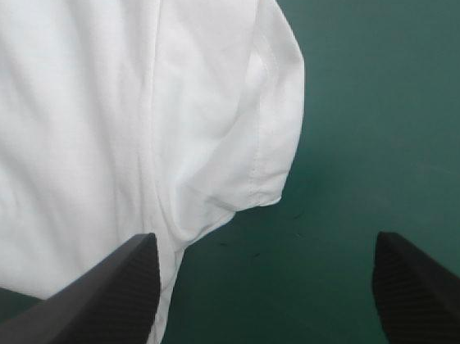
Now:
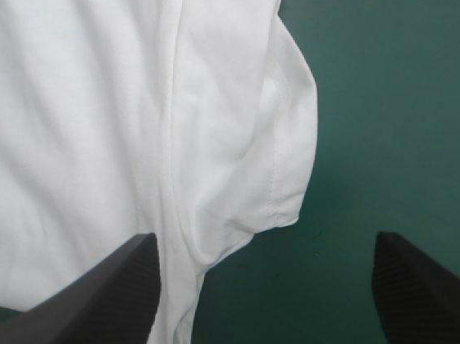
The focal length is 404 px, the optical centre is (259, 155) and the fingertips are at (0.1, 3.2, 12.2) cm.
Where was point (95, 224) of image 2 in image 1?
[71, 197]
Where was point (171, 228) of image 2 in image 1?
[150, 203]
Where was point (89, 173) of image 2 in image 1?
[65, 143]
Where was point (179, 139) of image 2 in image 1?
[160, 111]
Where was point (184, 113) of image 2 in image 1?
[167, 84]
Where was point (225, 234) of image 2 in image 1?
[205, 211]
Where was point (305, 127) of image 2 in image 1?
[291, 104]
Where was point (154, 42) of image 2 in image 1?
[137, 8]
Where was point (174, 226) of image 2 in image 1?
[153, 201]
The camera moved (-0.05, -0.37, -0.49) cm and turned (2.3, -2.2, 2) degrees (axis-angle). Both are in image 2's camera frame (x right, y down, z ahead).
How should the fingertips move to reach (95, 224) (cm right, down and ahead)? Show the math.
Same point in image 1: (71, 197)
Lens distortion: small
Without the rotation = (71, 197) rotated by (-2.3, 2.2, -2) degrees = (90, 219)
Shift in x = 90 - 95 = -5 px, too small to triangulate
Depth by eye ≈ 22.1 cm
Right of the camera = (x - centre x) · depth / focal length = (95 - 259) · 22.1 / 404 = -9.0 cm
Down from the camera = (y - centre y) · depth / focal length = (224 - 155) · 22.1 / 404 = 3.8 cm
From the fingertips = (right, down, depth) - fingertips = (-9.0, 3.8, 22.1) - (0.1, 3.2, 12.2) = (-9.1, 0.6, 9.9) cm
Between the fingers? no
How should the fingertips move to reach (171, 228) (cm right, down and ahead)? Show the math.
Same point in image 1: (150, 203)
Lens distortion: small
Without the rotation = (150, 203) rotated by (-2.3, 2.2, -2) degrees = (168, 222)
Shift in y = 222 - 228 = -6 px, too small to triangulate
Depth by eye ≈ 19.6 cm
Right of the camera = (x - centre x) · depth / focal length = (171 - 259) · 19.6 / 404 = -4.3 cm
Down from the camera = (y - centre y) · depth / focal length = (228 - 155) · 19.6 / 404 = 3.5 cm
From the fingertips = (right, down, depth) - fingertips = (-4.3, 3.5, 19.6) - (0.1, 3.2, 12.2) = (-4.4, 0.3, 7.4) cm
Between the fingers? no
